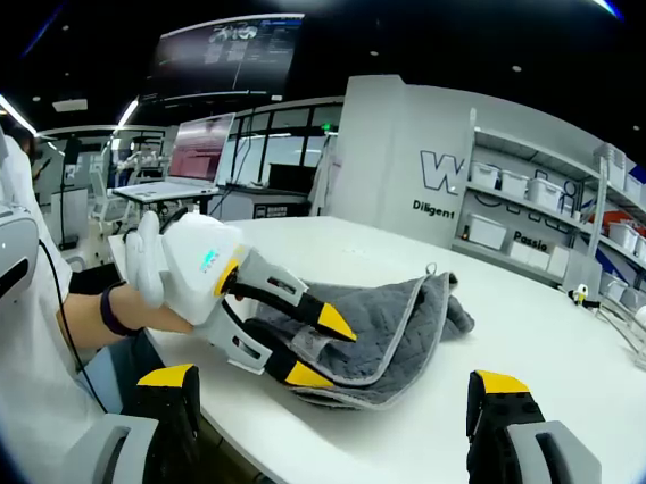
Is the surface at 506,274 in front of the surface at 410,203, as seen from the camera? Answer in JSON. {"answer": true}
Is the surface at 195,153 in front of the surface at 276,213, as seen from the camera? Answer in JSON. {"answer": true}
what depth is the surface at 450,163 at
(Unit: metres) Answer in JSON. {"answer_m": 2.43}
